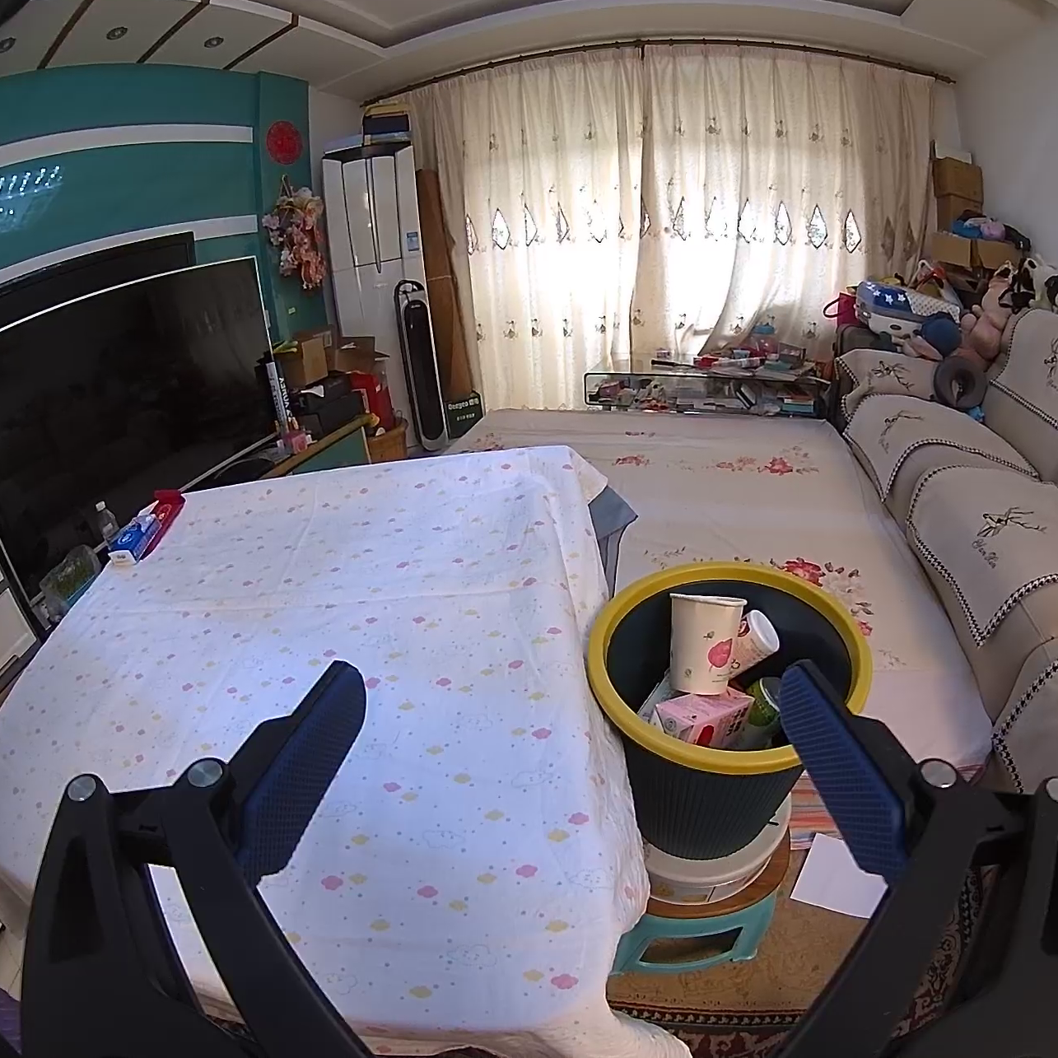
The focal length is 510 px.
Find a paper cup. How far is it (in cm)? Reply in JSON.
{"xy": [704, 643], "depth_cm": 41.1}
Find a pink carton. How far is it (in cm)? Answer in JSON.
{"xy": [704, 717], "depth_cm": 35.9}
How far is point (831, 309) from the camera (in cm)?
229.3
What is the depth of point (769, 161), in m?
2.019
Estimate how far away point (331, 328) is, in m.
2.134
